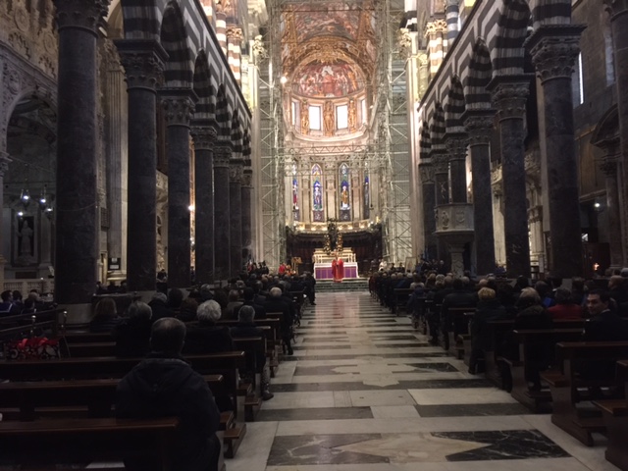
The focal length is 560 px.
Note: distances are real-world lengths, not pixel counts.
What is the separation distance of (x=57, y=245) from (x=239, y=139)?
16.8 meters

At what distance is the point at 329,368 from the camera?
8688 mm

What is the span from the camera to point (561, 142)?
38.5ft

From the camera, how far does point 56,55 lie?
19.2 meters

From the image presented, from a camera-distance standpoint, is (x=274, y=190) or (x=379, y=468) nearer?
(x=379, y=468)

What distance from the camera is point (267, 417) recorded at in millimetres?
6008

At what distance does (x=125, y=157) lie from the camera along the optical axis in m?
22.6

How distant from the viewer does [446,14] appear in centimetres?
2273

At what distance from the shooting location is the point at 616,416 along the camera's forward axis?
4113 mm

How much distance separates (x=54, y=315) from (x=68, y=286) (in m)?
0.96

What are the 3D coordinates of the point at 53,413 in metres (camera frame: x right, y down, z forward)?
(-2.43, 1.66, 5.25)

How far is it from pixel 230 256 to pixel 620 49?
15814 mm

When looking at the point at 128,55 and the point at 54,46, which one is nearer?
the point at 128,55

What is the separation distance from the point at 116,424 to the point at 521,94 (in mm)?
14545

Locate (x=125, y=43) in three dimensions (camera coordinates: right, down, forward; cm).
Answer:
(-385, -391, 1148)

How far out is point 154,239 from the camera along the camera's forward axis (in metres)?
11.4

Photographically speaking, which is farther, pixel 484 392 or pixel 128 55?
pixel 128 55

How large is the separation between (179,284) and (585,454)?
11727mm

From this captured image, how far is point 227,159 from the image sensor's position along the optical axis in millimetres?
22062

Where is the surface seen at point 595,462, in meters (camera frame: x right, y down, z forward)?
(2.17, 1.75, 4.34)

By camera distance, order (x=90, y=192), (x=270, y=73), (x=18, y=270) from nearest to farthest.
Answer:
(x=90, y=192) → (x=18, y=270) → (x=270, y=73)

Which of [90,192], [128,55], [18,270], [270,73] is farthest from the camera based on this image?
[270,73]

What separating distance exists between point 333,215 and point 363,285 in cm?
1747
